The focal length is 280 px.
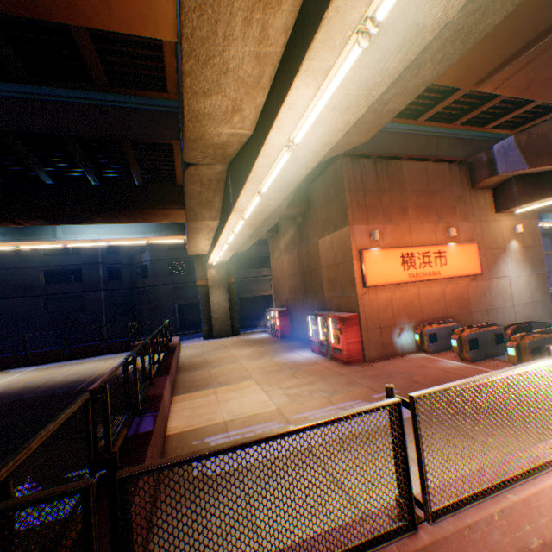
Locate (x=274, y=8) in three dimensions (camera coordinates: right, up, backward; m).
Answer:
(-0.02, 3.34, -3.44)

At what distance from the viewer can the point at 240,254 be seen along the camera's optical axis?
35.4 m

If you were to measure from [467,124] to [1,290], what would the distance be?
3985 centimetres

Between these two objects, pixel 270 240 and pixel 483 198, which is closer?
pixel 483 198

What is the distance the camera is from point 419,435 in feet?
8.53

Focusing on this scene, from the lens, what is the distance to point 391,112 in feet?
19.2

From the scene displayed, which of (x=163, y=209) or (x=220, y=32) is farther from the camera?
(x=163, y=209)

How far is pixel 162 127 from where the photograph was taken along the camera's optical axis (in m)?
9.96

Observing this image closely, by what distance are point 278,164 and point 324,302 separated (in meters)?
9.49

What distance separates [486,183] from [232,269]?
18017 millimetres

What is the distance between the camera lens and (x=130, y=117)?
381 inches

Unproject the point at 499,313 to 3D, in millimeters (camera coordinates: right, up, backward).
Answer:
(11391, -1909, -14047)

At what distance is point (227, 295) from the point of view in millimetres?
23250

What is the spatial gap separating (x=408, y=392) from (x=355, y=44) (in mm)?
8294

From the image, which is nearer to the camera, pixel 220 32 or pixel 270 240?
pixel 220 32

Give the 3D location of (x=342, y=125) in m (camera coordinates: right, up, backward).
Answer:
(1.22, 2.75, -5.04)

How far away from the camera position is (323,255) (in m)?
14.2

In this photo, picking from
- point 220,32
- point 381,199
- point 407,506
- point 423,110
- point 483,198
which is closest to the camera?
point 407,506

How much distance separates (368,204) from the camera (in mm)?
12242

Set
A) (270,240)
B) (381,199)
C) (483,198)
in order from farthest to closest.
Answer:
(270,240) → (483,198) → (381,199)

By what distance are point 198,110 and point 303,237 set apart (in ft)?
38.5

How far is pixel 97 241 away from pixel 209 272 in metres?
8.25

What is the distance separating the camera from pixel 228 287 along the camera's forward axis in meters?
23.7
